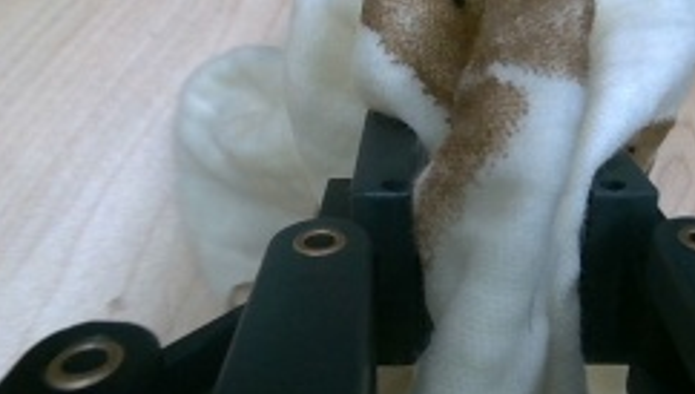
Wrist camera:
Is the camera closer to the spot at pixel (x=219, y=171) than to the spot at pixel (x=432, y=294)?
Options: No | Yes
No

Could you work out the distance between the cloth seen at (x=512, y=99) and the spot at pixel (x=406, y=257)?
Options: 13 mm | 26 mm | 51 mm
26 mm

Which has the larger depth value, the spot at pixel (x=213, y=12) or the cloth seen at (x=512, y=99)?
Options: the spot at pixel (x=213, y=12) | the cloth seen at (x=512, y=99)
the spot at pixel (x=213, y=12)

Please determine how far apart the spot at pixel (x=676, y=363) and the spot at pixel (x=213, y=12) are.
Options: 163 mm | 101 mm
163 mm

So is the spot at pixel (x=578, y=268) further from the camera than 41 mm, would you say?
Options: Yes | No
Yes

